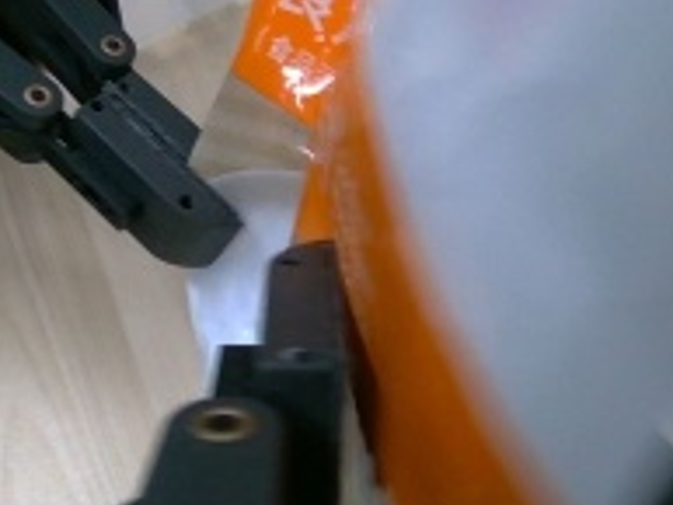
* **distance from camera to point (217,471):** 64mm.
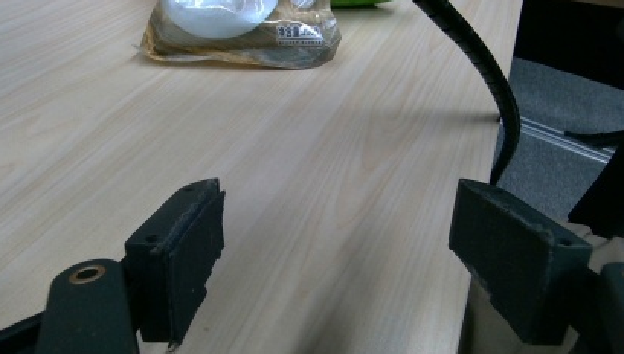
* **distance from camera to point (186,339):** 133mm.
